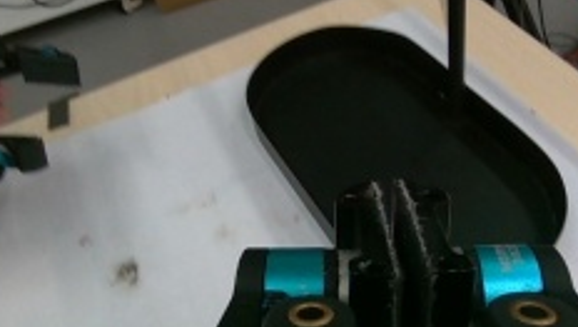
**Need to know the nearer one: pixel <98, 178> or pixel <531, 255>.**
pixel <531, 255>

**At what distance from the camera does pixel <88, 238> appear in centimeters?**
42.5 cm

**depth of pixel <85, 190> relative to pixel <33, 168>, how much more
(Unit: centimeters)**
11.4 cm

**Along the viewing direction, how far away is pixel <529, 151> in centimeters?**
37.0 cm

**How much distance lies between pixel <85, 190> and pixel <98, 178>, point to point in centimeters?**
1.5 cm

**Depth of pixel <85, 188> from the viewer in centimeters?**
46.5 cm

